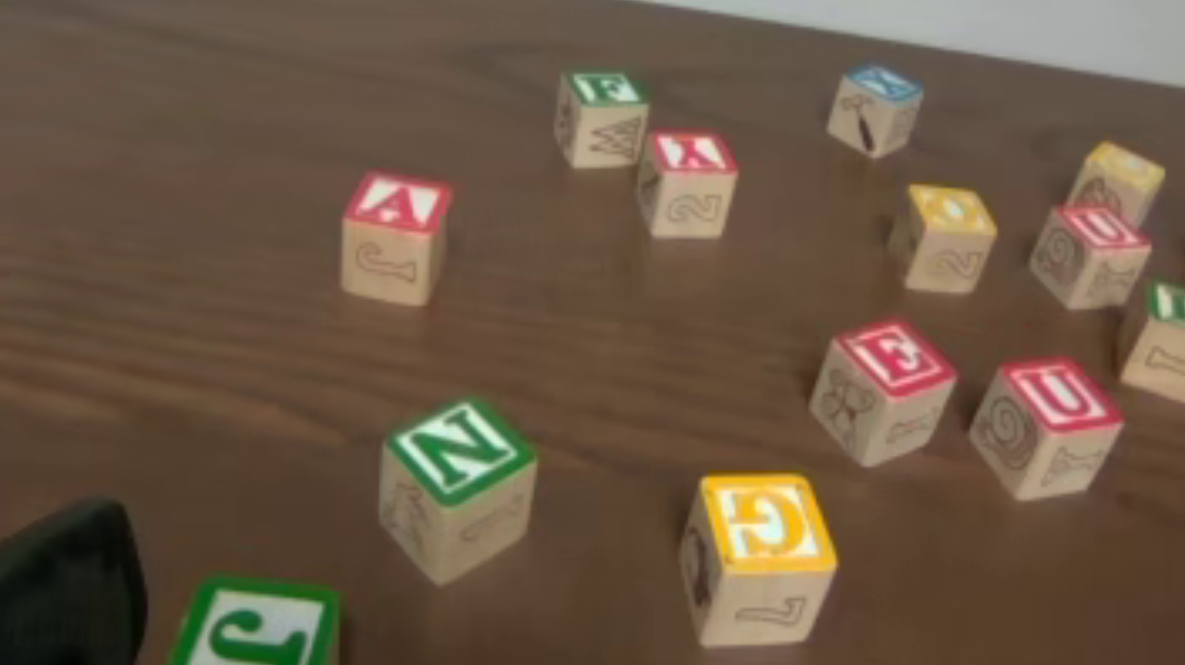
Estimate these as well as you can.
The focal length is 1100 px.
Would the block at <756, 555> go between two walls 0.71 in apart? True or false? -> False
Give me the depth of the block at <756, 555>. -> Close to 266 mm.
